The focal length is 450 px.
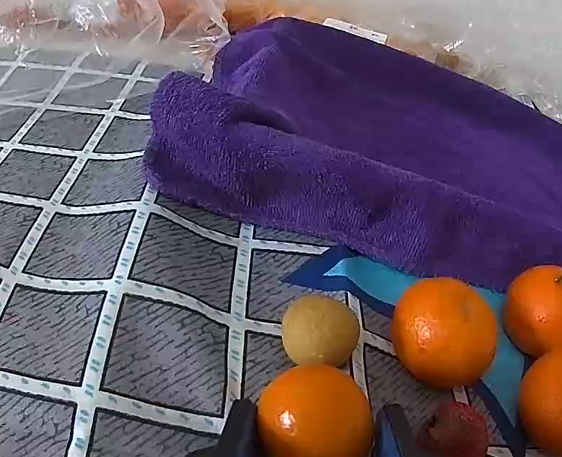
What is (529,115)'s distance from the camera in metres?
0.339

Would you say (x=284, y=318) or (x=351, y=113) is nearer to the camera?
(x=284, y=318)

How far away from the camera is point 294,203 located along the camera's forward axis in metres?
0.176

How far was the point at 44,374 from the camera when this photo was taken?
0.368 ft

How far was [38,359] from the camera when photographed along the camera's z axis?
116mm

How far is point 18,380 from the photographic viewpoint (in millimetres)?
109

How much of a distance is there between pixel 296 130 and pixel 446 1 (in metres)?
0.310

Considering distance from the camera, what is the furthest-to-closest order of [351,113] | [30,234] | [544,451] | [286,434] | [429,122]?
[429,122] > [351,113] > [30,234] > [544,451] > [286,434]

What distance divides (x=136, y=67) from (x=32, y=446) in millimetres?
229

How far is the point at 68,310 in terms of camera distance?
0.131 meters

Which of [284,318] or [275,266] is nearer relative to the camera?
[284,318]

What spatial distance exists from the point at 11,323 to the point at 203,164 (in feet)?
0.299

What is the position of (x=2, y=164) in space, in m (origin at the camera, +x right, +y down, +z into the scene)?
(-0.131, -0.035, 0.179)

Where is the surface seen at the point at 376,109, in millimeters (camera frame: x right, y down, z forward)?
(64, -84, 298)

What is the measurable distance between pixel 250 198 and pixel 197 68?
0.408ft

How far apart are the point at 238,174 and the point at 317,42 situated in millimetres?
190

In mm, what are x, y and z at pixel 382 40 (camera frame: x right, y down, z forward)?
(84, -168, 359)

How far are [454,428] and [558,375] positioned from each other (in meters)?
0.049

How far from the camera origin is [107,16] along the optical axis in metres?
0.266

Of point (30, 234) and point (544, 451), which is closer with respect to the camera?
point (544, 451)

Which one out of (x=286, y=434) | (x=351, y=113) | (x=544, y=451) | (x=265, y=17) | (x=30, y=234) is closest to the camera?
(x=286, y=434)

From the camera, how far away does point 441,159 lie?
271 mm

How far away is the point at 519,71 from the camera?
384mm
